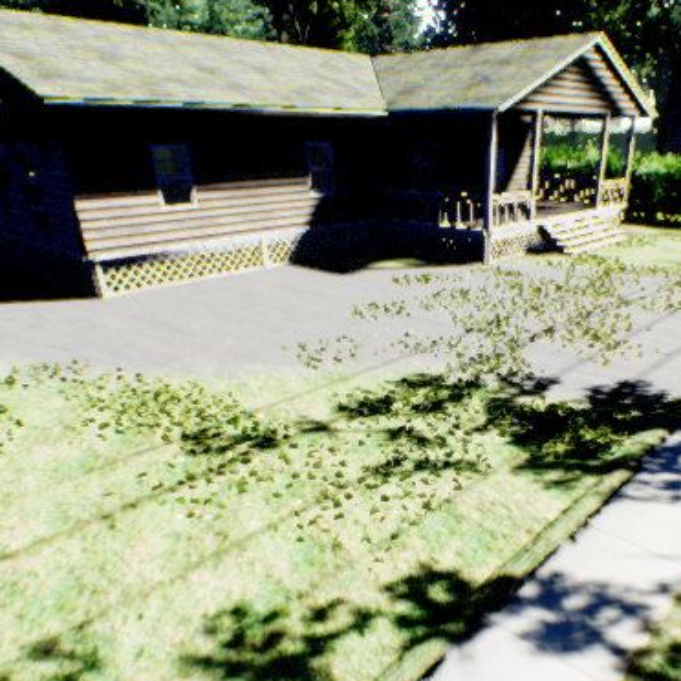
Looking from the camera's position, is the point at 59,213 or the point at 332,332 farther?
the point at 59,213

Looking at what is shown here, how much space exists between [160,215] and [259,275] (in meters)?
3.08

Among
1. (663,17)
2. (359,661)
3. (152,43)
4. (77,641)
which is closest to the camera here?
(359,661)

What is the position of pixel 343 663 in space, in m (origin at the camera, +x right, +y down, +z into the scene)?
(0.01, 2.60, 4.42)

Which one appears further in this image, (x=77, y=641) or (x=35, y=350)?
(x=35, y=350)

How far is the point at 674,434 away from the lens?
24.1 ft

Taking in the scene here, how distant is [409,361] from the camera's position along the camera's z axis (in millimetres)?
11006

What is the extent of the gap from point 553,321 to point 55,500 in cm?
1020

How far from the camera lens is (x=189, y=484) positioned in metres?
7.34

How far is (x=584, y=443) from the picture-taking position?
7368 mm

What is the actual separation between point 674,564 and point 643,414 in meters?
3.71

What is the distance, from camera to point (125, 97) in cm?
1512

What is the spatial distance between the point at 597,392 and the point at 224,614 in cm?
678

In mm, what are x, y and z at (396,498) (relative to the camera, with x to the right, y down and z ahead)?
(659, 1861, 6625)

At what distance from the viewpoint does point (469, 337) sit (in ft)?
39.9

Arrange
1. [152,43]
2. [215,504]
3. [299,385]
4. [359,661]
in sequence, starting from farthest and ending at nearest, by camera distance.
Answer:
[152,43] > [299,385] > [215,504] > [359,661]

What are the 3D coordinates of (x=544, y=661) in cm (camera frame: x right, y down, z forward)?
(158, 251, 406)

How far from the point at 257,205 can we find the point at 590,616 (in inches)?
652

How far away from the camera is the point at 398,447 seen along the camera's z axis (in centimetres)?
782

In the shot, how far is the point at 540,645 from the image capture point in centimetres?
422

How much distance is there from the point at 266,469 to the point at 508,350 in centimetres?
584

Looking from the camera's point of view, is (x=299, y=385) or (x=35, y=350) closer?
(x=299, y=385)

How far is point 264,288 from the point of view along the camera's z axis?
56.5ft
